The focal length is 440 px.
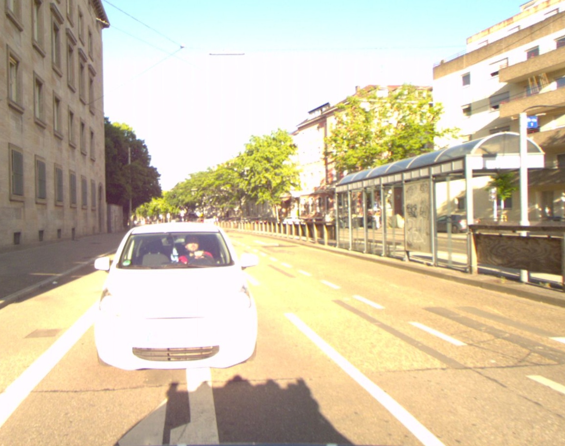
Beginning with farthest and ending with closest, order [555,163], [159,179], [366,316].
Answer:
[159,179] → [555,163] → [366,316]

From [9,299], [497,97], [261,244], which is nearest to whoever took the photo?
[9,299]

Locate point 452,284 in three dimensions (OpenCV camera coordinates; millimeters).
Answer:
(3335, 1284, 10287)

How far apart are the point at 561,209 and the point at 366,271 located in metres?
29.9

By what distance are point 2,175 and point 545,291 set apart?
17.5 m

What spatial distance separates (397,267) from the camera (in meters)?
12.8

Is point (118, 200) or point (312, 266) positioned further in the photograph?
point (118, 200)

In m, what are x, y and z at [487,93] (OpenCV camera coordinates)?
(16.41, -10.91, 42.45)

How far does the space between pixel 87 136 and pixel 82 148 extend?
2.01 meters

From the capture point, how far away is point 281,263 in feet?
49.8

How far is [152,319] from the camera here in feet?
12.9

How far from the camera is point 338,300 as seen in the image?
8.79 metres

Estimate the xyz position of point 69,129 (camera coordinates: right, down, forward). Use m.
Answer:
(-13.77, -6.07, 26.22)

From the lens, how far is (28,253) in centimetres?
1742

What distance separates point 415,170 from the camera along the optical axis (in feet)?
42.0

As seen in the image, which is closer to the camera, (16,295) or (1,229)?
(16,295)

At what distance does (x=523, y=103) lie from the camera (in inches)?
1498

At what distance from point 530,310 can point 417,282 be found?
3004 millimetres

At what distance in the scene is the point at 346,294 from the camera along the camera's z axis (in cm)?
951

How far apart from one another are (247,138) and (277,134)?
15.2 ft

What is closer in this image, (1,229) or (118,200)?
(1,229)

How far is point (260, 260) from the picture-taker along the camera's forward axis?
1629 centimetres

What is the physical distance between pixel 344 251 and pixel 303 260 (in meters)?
2.58
